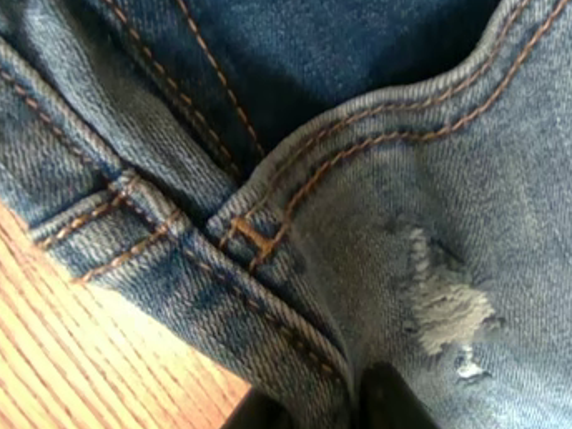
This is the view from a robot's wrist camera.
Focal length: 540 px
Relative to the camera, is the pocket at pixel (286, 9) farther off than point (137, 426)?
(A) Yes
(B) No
B
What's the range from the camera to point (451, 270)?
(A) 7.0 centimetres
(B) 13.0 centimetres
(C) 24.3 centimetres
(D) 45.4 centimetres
B
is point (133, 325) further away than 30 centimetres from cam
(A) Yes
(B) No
B
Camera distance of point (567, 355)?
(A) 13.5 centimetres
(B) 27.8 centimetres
A
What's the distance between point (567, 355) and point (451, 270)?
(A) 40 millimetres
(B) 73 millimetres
A
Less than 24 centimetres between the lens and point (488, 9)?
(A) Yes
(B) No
A
